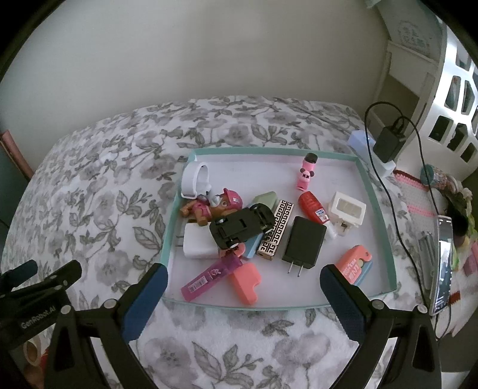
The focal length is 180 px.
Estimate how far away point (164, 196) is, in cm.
27.7
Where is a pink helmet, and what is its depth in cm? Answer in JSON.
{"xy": [234, 199], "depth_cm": 22.3}
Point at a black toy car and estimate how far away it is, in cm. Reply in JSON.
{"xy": [229, 230], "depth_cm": 18.7}
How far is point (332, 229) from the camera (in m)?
0.22
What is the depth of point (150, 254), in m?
0.23
